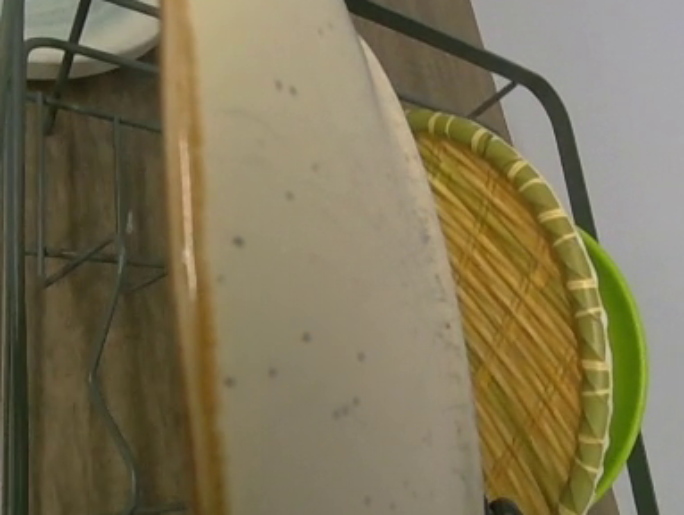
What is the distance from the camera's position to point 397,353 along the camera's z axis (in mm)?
72

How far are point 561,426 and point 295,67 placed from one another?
0.462ft

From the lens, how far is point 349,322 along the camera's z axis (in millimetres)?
66

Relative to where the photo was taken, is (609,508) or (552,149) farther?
(552,149)

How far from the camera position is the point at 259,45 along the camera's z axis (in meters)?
0.067

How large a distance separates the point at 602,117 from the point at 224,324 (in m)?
0.463

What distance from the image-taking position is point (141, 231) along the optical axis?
1.026 feet

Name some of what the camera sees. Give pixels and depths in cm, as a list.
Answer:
- woven plate (520, 306): 19.2 cm

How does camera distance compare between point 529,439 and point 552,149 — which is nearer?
point 529,439

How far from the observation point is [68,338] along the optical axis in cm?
27.8

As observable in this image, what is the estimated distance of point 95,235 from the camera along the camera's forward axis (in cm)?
29.9

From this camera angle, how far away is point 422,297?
0.256 feet

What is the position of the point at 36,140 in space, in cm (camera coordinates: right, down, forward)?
(-12.4, -4.8, 29.7)

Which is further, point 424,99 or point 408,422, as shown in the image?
point 424,99

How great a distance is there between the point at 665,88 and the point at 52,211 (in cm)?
36.2

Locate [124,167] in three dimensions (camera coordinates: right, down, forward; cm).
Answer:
(-9.6, -4.0, 31.8)

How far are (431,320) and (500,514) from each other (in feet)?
0.085

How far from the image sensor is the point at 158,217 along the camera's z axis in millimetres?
319
